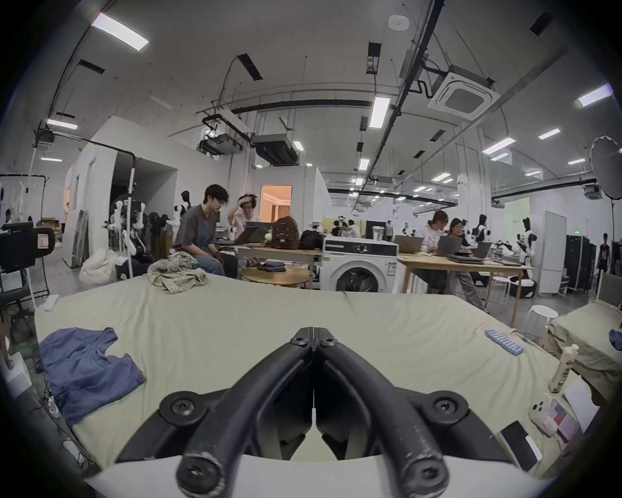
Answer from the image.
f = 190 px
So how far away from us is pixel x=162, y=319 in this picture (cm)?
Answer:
50.8 cm
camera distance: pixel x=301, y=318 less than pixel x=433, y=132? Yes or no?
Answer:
Yes
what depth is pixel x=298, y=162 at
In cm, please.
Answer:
644.4 cm
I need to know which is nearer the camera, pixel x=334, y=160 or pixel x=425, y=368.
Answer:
Pixel x=425, y=368
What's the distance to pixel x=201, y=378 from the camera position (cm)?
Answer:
31.8 cm
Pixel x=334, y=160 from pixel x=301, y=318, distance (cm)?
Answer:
834.3 cm
